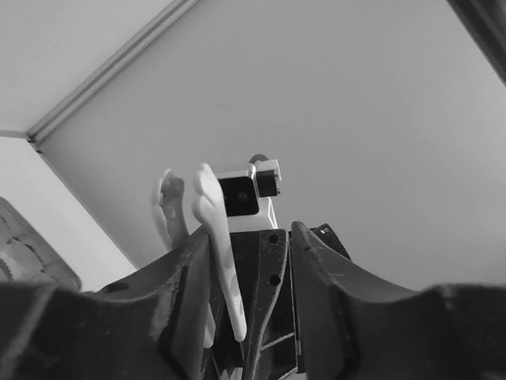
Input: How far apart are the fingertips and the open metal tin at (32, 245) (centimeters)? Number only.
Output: 44.3
